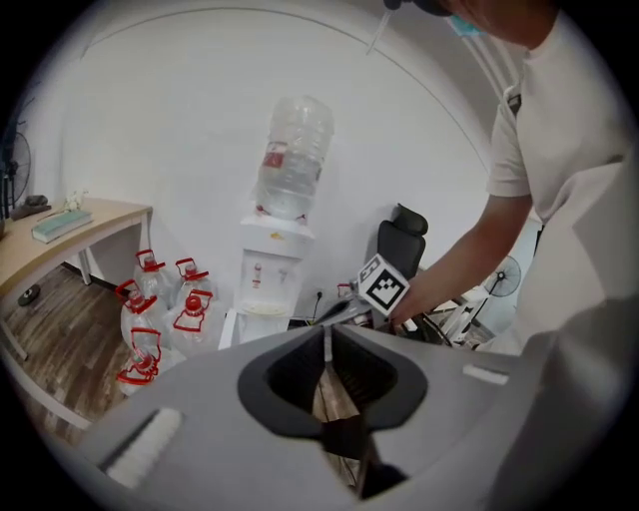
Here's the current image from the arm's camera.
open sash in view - no
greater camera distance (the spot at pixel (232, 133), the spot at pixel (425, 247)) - the spot at pixel (425, 247)
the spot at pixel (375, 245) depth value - 1.037 m
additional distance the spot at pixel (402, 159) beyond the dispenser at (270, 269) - 0.212 m
